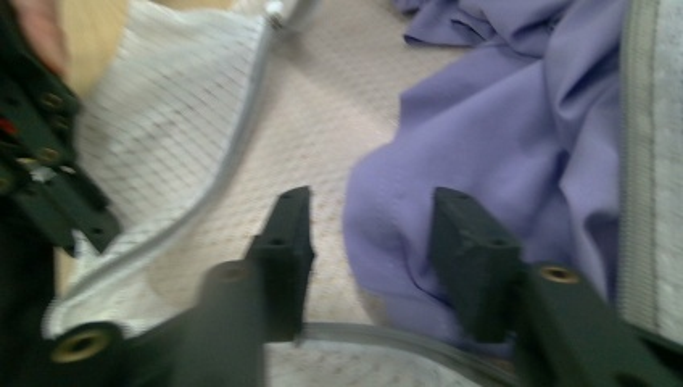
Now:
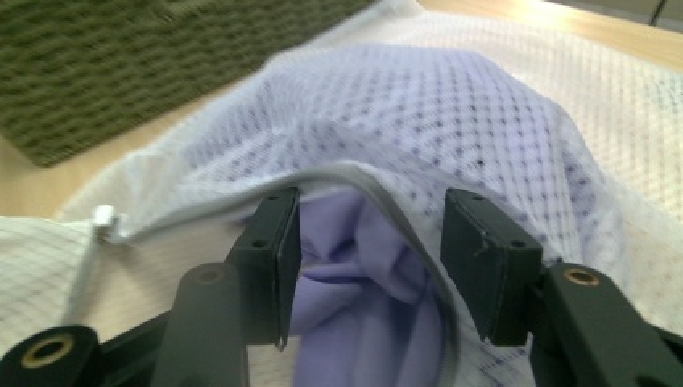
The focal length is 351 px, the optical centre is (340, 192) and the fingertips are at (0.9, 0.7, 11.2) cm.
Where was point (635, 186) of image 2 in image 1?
out of view
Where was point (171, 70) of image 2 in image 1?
out of view
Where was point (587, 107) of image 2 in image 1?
out of view
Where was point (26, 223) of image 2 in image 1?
[203, 14]
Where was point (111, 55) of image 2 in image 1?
out of view
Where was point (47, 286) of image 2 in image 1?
[228, 78]
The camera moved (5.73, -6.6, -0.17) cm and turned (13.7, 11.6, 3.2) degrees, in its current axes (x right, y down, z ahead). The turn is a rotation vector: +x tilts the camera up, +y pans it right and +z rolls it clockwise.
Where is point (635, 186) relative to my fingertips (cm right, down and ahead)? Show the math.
Same point in image 1: out of view, so can't triangulate
Estimated depth: about 19.4 cm
Right of the camera: about 16.5 cm
Down from the camera: about -0.4 cm
From the fingertips = (right, down, depth) - fingertips = (16.5, -0.4, 19.4) - (0.9, 0.7, 11.2) = (15.6, -1.1, 8.2) cm
Between the fingers? no
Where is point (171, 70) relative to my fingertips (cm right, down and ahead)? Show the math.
Same point in image 1: out of view, so can't triangulate
Estimated depth: about 29.5 cm
Right of the camera: about -14.4 cm
Down from the camera: about -10.4 cm
From the fingertips = (right, down, depth) - fingertips = (-14.4, -10.4, 29.5) - (0.9, 0.7, 11.2) = (-15.3, -11.1, 18.3) cm
Between the fingers? no
